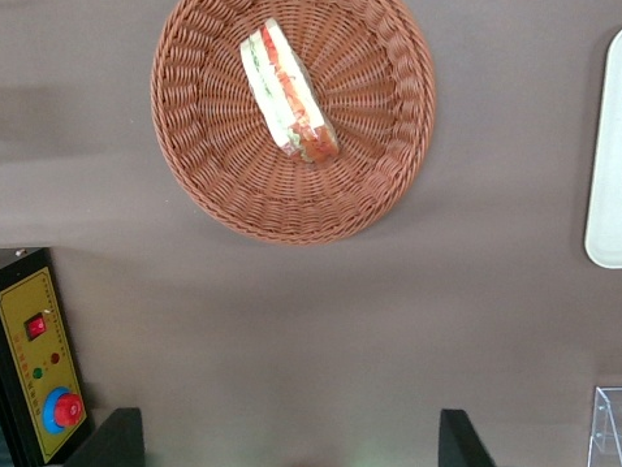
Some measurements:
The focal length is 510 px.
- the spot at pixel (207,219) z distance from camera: 62.3 cm
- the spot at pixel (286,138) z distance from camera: 51.8 cm
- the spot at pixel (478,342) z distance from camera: 62.2 cm
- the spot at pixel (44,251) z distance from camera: 66.0 cm
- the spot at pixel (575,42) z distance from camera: 51.3 cm
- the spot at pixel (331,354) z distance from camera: 65.4 cm
